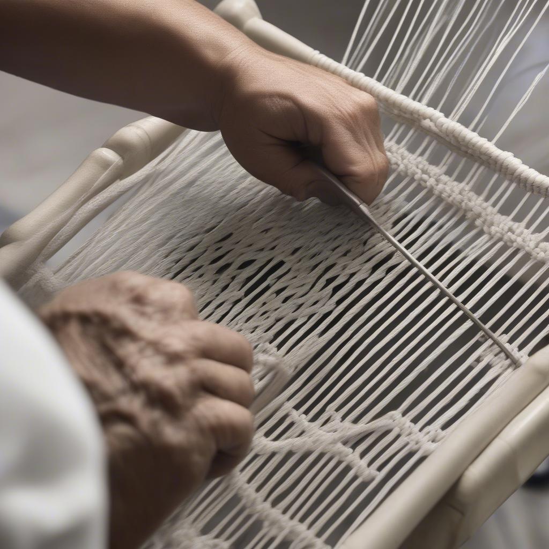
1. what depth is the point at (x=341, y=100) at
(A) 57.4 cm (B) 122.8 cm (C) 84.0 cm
A
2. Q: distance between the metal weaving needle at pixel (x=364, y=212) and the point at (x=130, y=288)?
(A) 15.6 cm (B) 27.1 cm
A
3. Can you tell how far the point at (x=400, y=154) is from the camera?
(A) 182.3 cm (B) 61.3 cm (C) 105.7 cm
B
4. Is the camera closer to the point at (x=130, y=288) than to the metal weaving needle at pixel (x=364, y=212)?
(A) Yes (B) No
A
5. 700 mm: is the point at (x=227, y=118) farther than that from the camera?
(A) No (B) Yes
A
